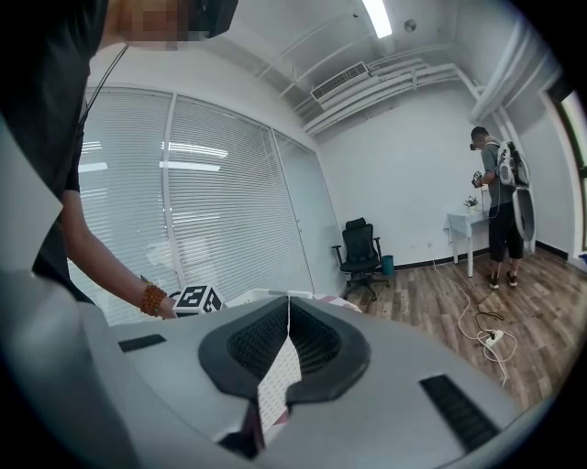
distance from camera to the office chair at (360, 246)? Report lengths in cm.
202.8 cm.
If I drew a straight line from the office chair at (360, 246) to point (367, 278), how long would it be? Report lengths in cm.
48.8 cm.
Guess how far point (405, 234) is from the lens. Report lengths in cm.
180.5 cm.
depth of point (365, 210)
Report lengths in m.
2.130 m.
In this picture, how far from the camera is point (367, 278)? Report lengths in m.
1.887 m.
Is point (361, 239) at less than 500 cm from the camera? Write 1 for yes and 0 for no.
1
